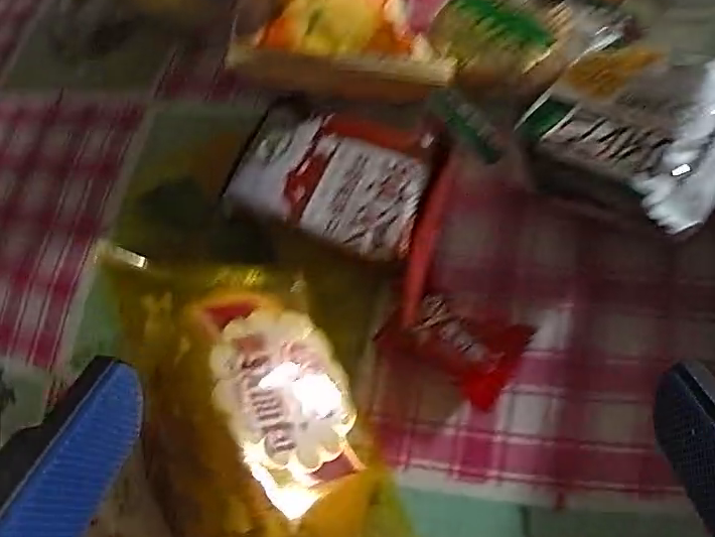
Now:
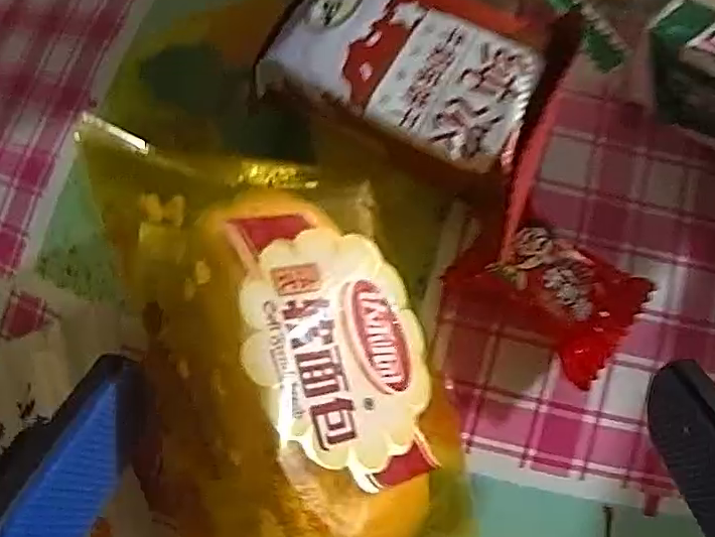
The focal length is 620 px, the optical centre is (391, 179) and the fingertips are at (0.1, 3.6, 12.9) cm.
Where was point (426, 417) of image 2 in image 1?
[357, 438]
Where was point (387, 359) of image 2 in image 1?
[318, 394]
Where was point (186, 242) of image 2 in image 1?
[175, 325]
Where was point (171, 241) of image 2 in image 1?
[165, 327]
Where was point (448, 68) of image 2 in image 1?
[358, 183]
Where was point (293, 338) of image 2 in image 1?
[248, 382]
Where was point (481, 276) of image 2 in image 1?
[399, 335]
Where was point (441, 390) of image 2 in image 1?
[369, 419]
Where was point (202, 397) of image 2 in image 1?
[189, 427]
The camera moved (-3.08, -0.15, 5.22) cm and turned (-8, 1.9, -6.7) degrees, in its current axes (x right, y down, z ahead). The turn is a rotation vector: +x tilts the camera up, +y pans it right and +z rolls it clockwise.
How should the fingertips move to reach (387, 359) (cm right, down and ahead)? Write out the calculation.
In image 1: (318, 394)
Lens distortion: small
Without the rotation = (318, 394) rotated by (8, -1.9, 6.7) degrees = (281, 291)
Parallax in x = 281 - 387 = -106 px
Pixels from centre = 281 - 391 = -110 px
Depth = (focal length * move right - pixels from centre * move ahead) / parallax = (620 * (-3.08) - (-110) * 5.22) / (-106) = (-1909.6 - (-574.2)) / (-106) = -1335.4 / (-106) = 12.6 cm
Right of the camera = (x - centre x) * depth / focal length = (387 - 391) * 12.6 / 620 = -0.1 cm
Down from the camera = (y - centre y) * depth / focal length = (359 - 179) * 12.6 / 620 = 3.7 cm
From the fingertips = (right, down, depth) - fingertips = (-0.1, 3.7, 12.6) - (0.1, 3.6, 12.9) = (-0.2, 0.1, -0.3) cm
Between the fingers? yes
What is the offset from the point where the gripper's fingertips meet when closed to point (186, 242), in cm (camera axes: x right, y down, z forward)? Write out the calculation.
In image 1: (175, 325)
Lens distortion: too large to triangulate
Depth ≈ 12.0 cm
Right of the camera ≈ -4.1 cm
Down from the camera ≈ 1.3 cm
From the fingertips = (right, down, depth) - fingertips = (-4.1, 1.3, 12.0) - (0.1, 3.6, 12.9) = (-4.2, -2.3, -0.9) cm
Between the fingers? no
